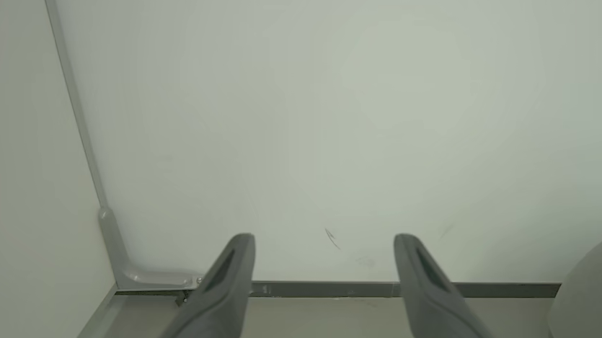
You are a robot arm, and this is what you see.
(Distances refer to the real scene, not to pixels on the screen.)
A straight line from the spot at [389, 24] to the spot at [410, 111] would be 0.161 m long.
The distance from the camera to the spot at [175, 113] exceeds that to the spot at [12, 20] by 0.148 m.
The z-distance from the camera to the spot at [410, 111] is 0.702 m.
